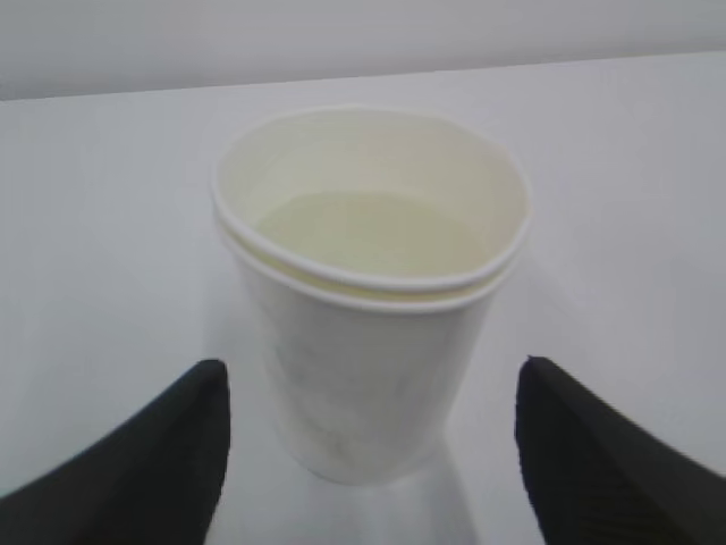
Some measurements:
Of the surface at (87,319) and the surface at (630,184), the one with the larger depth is the surface at (630,184).
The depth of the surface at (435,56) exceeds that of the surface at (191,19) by 61 millimetres.
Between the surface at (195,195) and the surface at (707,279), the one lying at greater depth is the surface at (195,195).
